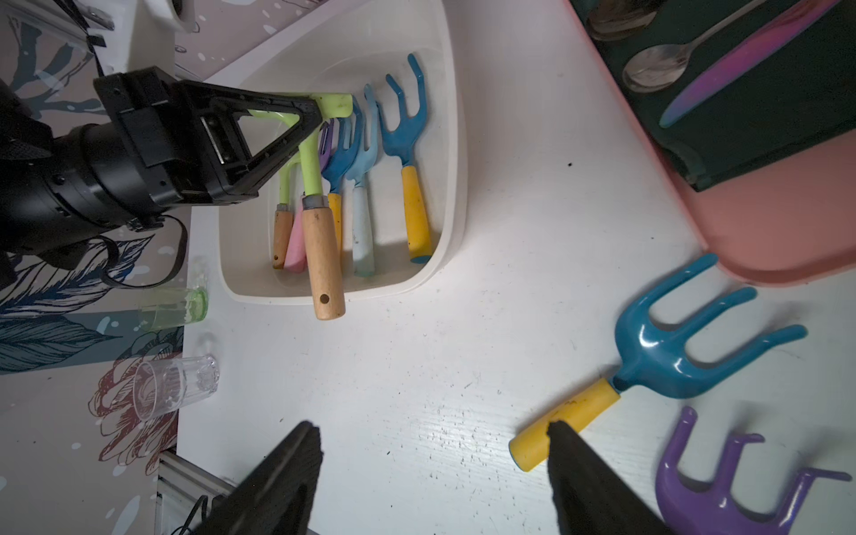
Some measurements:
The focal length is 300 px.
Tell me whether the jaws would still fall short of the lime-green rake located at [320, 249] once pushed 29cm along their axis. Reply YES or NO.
NO
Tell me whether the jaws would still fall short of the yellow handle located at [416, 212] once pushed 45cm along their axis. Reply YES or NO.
NO
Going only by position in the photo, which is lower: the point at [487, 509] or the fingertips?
In the photo, the point at [487, 509] appears lower than the fingertips.
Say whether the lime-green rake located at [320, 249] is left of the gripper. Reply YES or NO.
YES
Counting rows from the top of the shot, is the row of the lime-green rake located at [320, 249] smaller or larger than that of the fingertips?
The row number is smaller for the lime-green rake located at [320, 249].
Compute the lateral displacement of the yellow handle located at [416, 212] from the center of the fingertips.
Something like 16mm left.
